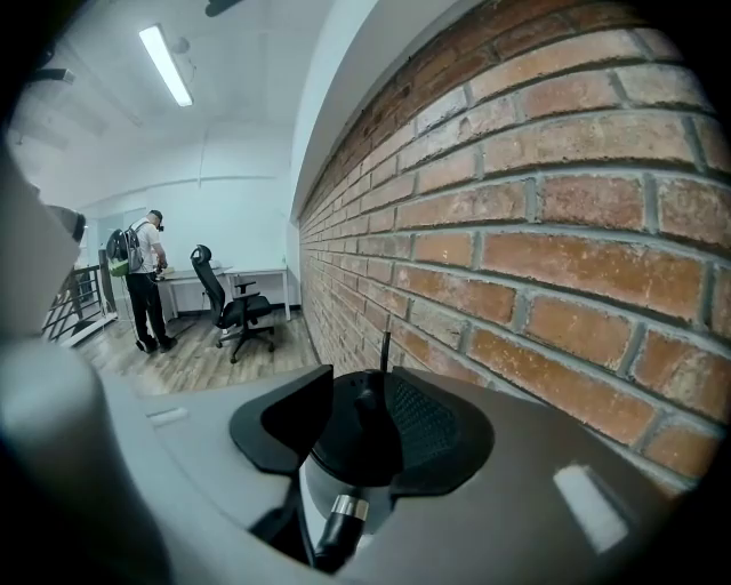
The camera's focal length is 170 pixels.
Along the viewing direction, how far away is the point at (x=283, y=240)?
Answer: 243.2cm
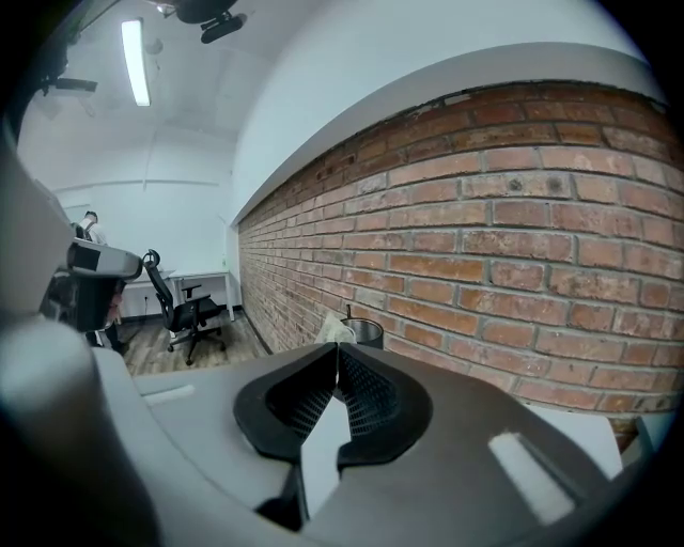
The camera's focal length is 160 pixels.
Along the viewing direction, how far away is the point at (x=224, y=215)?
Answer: 220.4cm
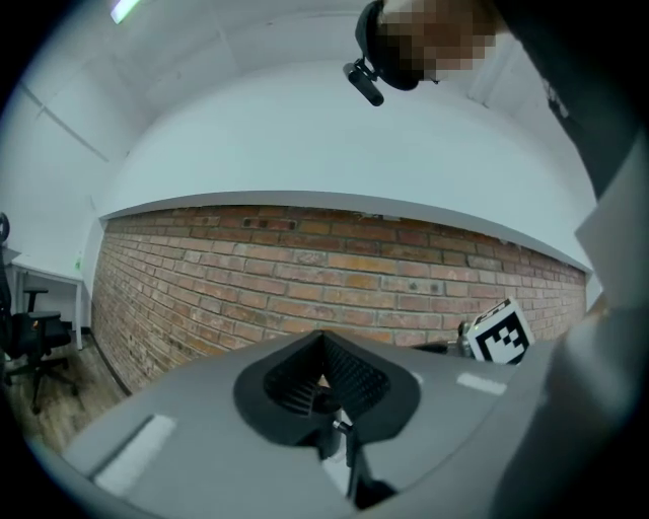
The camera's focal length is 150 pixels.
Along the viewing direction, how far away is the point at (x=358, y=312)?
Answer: 46.3cm
